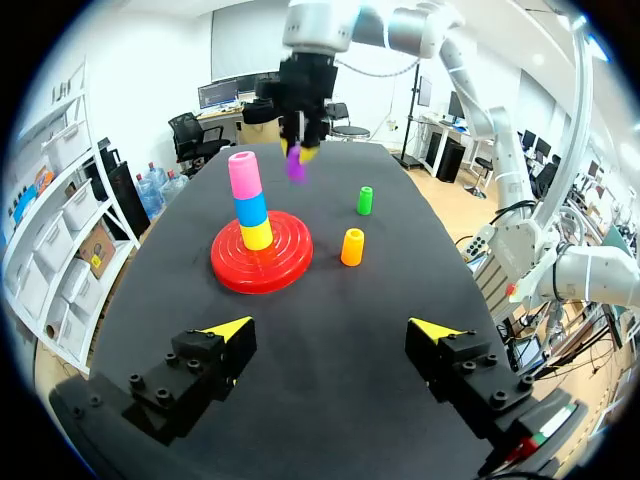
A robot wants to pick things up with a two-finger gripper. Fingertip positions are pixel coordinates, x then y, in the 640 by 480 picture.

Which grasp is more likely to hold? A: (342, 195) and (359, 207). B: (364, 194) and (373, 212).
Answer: B

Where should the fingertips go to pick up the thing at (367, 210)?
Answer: [[353, 201], [375, 205]]

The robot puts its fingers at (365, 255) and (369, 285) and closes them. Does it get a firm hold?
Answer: No

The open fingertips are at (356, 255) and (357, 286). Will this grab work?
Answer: No

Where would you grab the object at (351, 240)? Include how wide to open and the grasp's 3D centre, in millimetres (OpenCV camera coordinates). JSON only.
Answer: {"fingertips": [[336, 247], [368, 253]], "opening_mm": 50, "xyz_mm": [34, 9, 318]}

